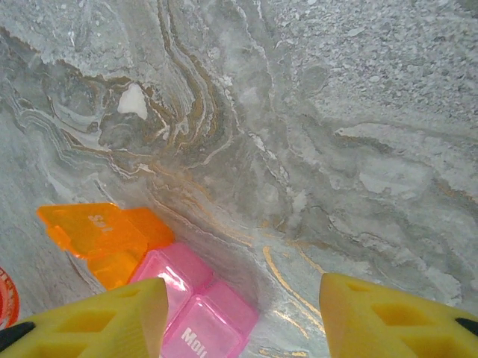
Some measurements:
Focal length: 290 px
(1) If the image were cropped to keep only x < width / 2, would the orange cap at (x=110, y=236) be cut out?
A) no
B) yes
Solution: A)
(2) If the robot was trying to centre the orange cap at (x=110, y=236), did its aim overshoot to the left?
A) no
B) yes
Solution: A)
